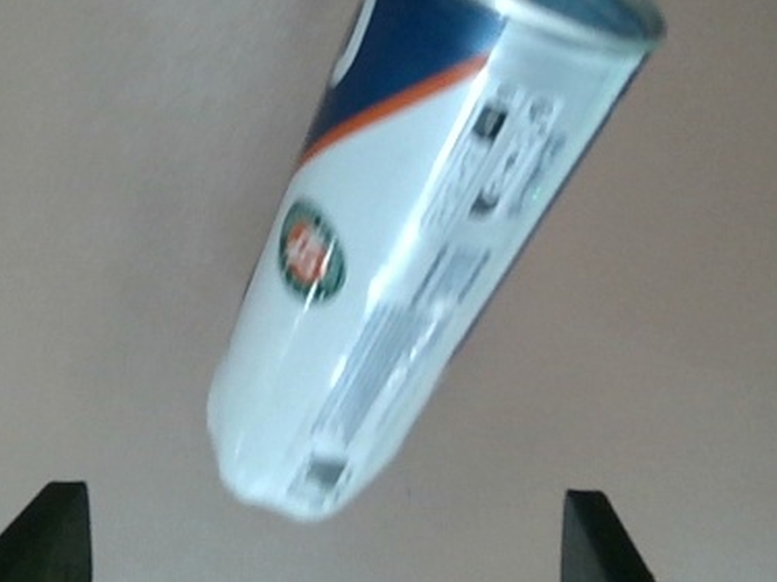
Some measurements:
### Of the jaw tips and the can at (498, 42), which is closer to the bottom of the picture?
The jaw tips are nearer the bottom of the picture than the can at (498, 42).

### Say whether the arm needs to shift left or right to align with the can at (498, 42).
I'm going with right.

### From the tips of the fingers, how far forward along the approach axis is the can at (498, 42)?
Something like 2.3 centimeters.

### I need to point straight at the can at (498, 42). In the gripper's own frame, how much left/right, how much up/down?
It's 3.7 centimeters to the right and 10.3 centimeters up.

